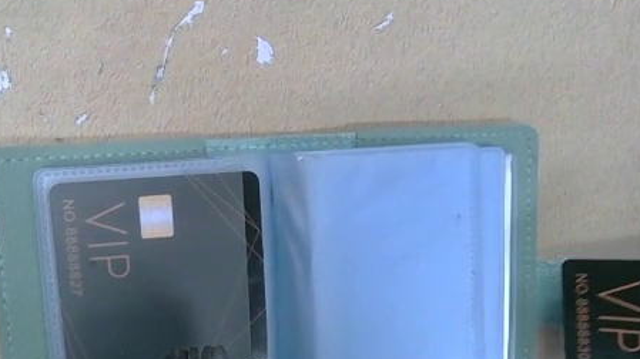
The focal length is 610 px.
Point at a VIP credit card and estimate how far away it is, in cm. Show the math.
Location: (157, 234)
Endpoints: (60, 309), (264, 291)
Size in pixels = √((264 − 60)² + (309 − 291)²) = 205 px
Physical size ≈ 5.4 cm
Depth = focal length × physical size ÷ size in pixels = 610 × 5.4 ÷ 205 = 16.1 cm
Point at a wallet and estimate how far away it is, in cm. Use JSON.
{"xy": [321, 251], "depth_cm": 16.7}
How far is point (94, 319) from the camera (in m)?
0.159
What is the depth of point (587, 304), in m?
0.165
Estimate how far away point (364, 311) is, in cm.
17.3
